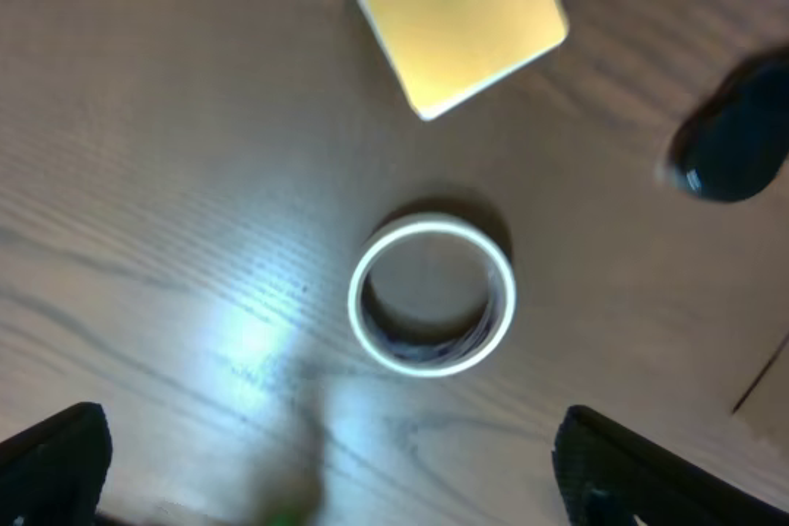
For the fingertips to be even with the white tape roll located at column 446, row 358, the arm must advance 15.2 cm.
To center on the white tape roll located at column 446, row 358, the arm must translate right.
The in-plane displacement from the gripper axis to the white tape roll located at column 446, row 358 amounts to 6.9 cm right and 9.8 cm down.
